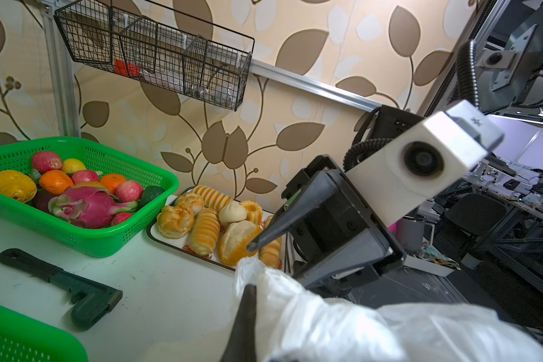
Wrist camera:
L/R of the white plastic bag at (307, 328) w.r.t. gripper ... right
